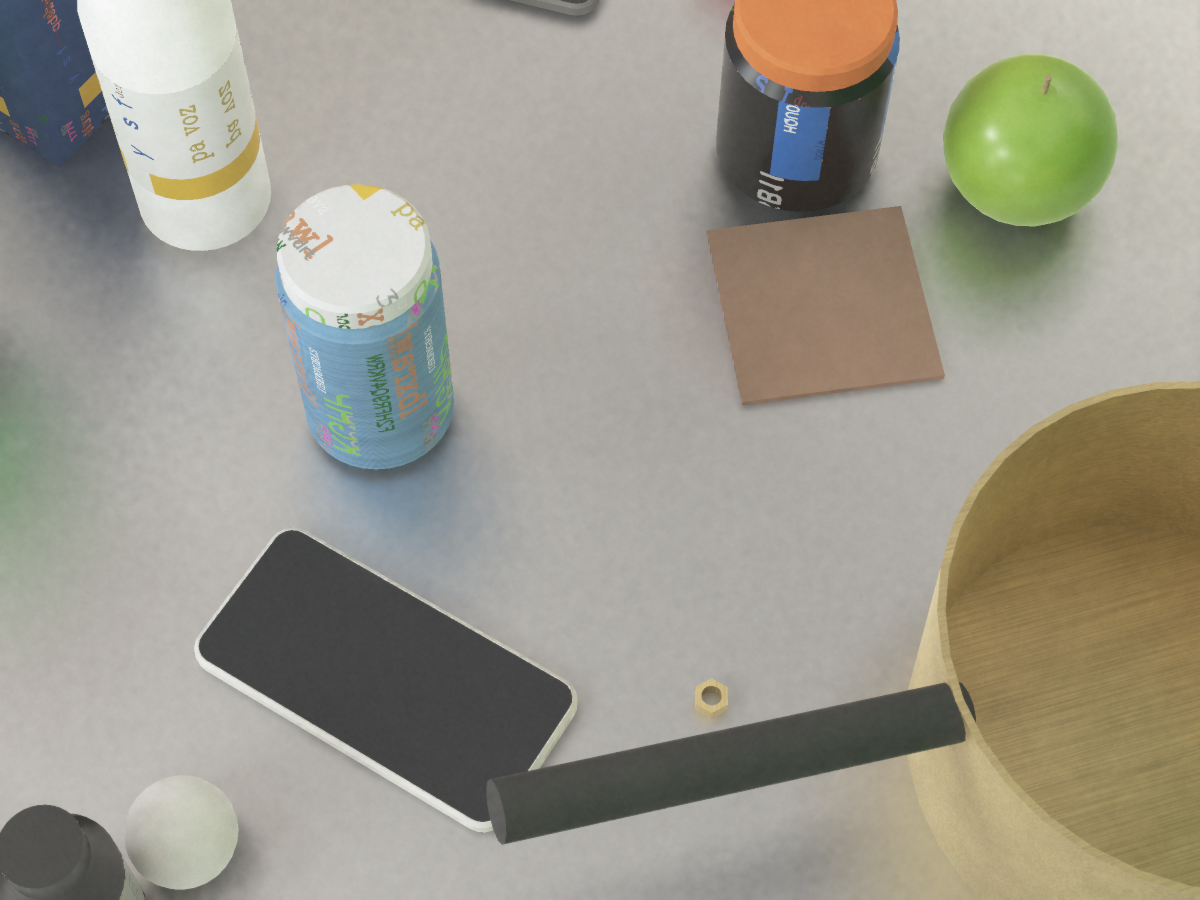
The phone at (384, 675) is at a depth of 90.0cm.
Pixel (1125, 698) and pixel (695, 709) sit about 17.3cm from each other.
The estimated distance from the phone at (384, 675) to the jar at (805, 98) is 29.6cm.
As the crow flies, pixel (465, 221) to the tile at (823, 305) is 16.5cm.
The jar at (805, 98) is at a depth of 93.9cm.
